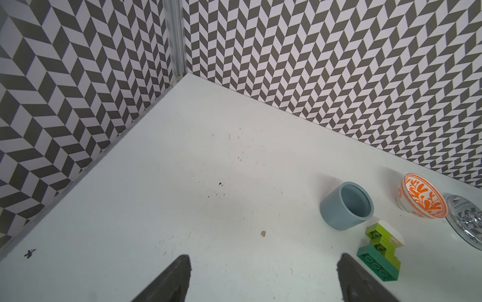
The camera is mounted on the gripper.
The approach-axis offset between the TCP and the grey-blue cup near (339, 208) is 8 in.
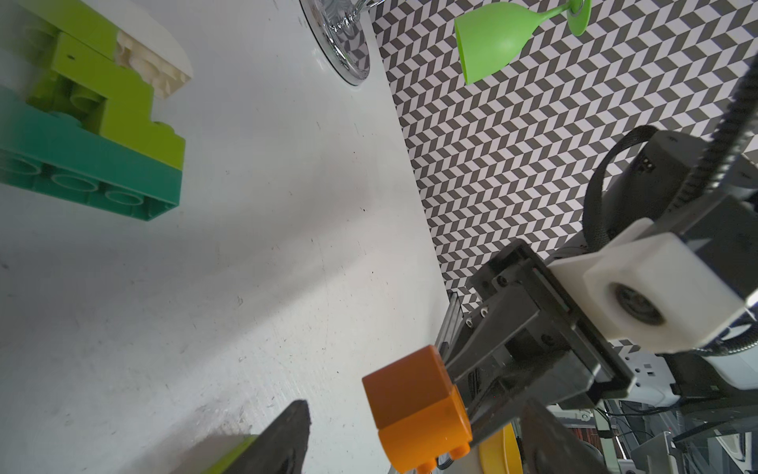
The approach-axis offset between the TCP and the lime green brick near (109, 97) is 3 in.
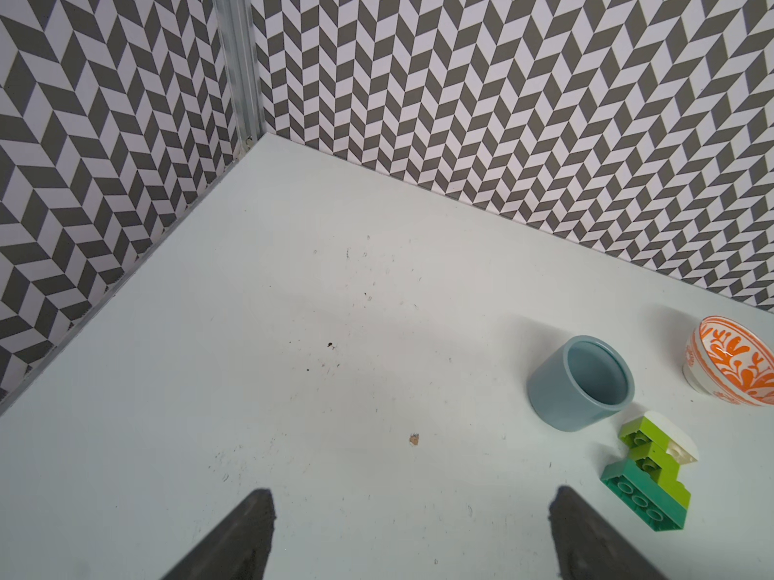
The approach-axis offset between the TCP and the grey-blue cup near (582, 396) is 7 in.
